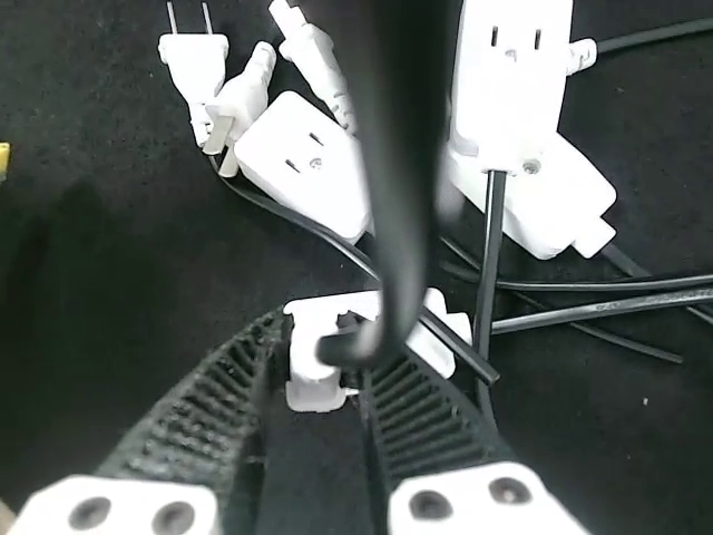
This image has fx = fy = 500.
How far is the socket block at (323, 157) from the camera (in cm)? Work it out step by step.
Actual size ≈ 3.1 cm
Edge pixels: (286, 205), (344, 131)
Size in the image = √((344 − 286)² + (205 − 131)²) = 94 px
Depth = focal length × actual size / size in the image = 500 × 3.1 / 94 = 16.5 cm
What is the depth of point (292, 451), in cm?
16.2
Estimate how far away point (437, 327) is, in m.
0.131
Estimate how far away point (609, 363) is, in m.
0.160
